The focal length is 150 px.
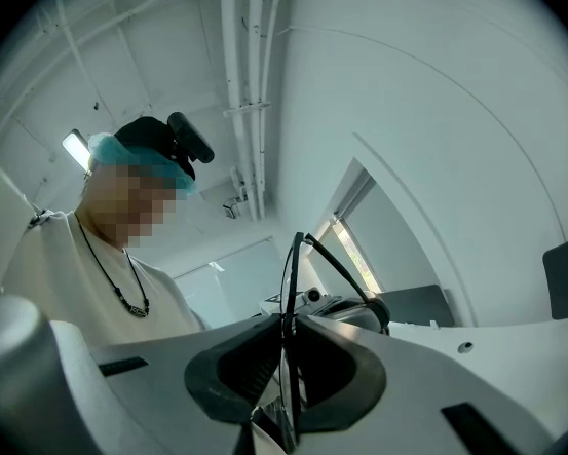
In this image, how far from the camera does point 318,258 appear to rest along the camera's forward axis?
89.12 inches

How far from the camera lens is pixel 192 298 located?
2271mm

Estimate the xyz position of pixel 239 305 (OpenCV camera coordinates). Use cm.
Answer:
(-73.3, 127.0, 230.3)

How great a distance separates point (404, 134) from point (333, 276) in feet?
6.06

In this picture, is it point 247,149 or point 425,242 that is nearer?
point 425,242

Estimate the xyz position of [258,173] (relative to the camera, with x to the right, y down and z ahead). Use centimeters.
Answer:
(-33.7, -71.7, 198.2)

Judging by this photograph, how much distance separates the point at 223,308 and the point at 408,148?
285.6 cm

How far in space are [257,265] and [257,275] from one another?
0.18 metres

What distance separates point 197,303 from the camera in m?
2.25

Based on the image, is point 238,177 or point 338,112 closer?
point 338,112

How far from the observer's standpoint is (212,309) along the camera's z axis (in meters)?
2.23

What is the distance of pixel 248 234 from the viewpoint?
2.85m

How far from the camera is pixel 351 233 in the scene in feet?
4.62

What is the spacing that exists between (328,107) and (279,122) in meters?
0.88

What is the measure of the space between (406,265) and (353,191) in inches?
26.60

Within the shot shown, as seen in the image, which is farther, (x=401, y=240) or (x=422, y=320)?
(x=401, y=240)

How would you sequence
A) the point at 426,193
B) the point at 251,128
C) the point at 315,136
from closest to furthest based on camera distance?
the point at 426,193 → the point at 315,136 → the point at 251,128

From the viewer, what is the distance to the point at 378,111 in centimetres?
57.9

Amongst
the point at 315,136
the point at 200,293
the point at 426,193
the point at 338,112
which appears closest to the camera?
the point at 426,193

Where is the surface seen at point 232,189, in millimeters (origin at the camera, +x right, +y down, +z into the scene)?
(-1072, -803, 3139)

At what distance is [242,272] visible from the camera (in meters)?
2.55

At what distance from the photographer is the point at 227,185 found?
315.4 cm

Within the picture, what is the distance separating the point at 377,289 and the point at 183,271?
2.95 m
